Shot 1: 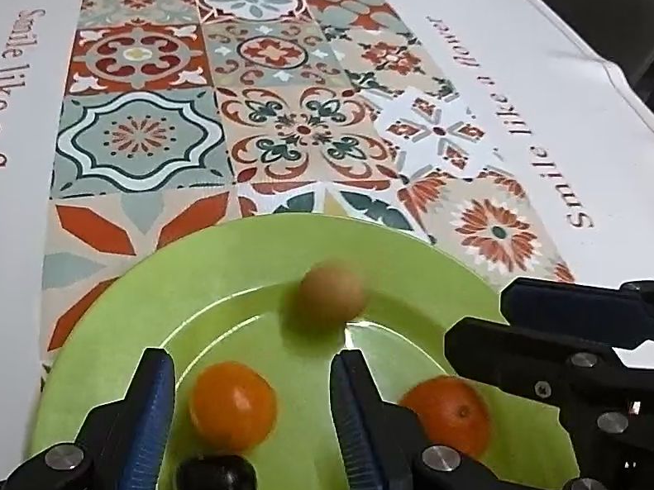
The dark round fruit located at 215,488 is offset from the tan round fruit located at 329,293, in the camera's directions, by 4.4 cm to the left, 5.8 cm down and 5.5 cm back.
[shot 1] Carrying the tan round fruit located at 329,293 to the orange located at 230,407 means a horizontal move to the left in the frame.
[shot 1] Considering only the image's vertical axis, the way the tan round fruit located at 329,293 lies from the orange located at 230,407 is up.
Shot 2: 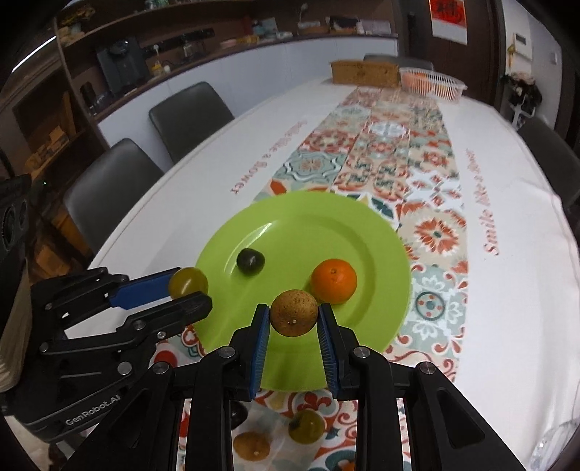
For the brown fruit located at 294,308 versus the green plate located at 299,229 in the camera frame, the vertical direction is down.
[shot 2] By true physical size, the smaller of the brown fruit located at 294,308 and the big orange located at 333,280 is the brown fruit.
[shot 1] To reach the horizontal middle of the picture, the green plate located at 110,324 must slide right.
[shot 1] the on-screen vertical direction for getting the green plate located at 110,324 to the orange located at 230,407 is down
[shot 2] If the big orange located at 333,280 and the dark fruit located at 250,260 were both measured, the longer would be the big orange.
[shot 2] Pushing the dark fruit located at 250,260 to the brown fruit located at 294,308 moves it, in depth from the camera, closer
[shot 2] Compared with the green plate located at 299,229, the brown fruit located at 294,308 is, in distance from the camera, closer.
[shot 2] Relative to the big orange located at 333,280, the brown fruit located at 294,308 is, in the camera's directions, 3.1 cm to the left, 0.4 cm down and 6.8 cm back.
